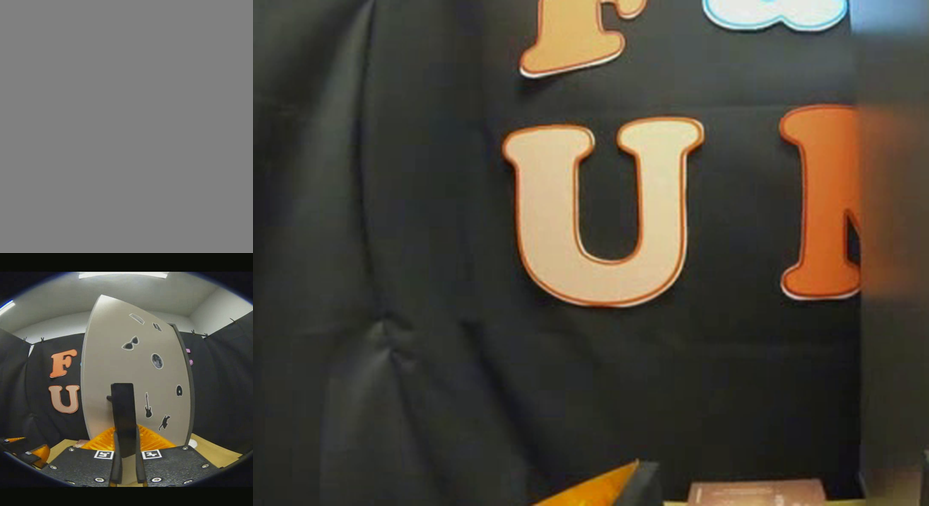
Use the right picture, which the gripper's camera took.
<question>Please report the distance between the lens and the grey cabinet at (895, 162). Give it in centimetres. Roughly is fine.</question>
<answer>39 centimetres.</answer>
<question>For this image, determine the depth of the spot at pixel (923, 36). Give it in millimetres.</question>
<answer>283 millimetres.</answer>
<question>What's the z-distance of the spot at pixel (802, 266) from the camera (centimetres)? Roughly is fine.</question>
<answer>71 centimetres.</answer>
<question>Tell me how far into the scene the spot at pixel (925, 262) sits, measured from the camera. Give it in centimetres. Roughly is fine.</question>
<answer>31 centimetres.</answer>
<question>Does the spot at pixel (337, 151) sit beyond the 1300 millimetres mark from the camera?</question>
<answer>No.</answer>
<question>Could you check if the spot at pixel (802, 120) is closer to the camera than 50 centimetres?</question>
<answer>No.</answer>
